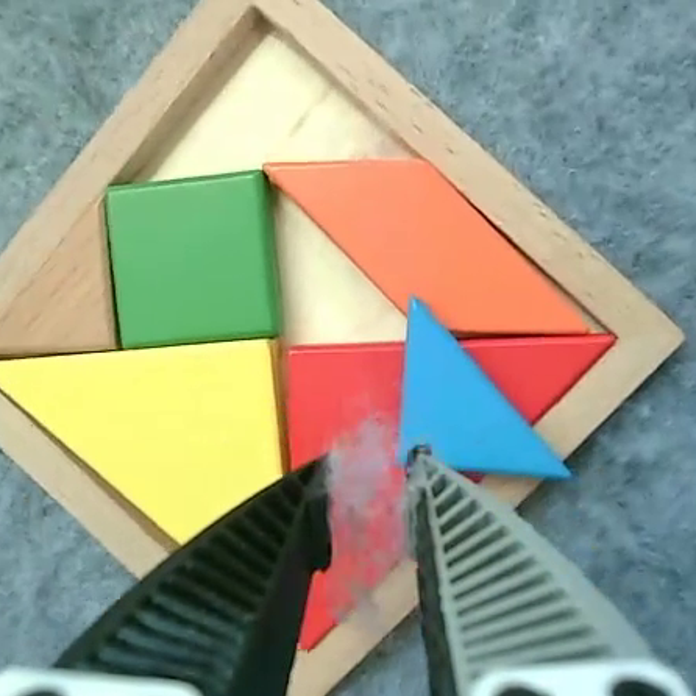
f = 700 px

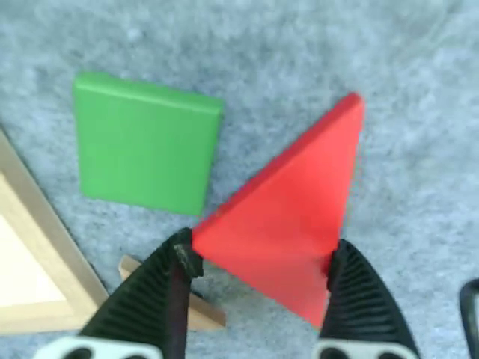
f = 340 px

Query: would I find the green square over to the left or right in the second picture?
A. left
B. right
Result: A
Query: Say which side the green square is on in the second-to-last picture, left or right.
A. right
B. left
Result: B
